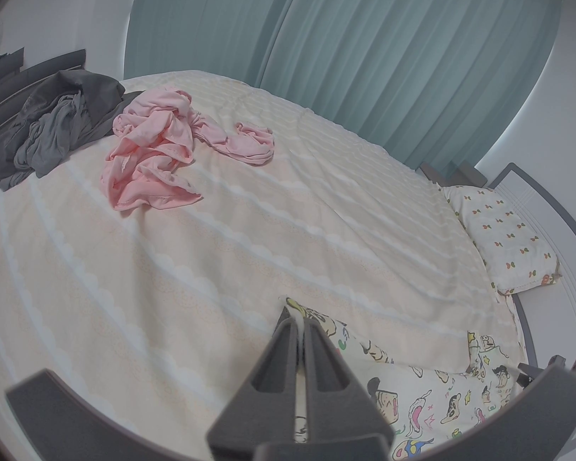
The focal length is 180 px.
* **nearer the camera, pixel (x=375, y=117) or pixel (x=269, y=307):** pixel (x=269, y=307)
* **pixel (x=368, y=144) distance to camera (mm):** 820
* **larger camera distance pixel (x=199, y=235) or pixel (x=287, y=130):** pixel (x=287, y=130)
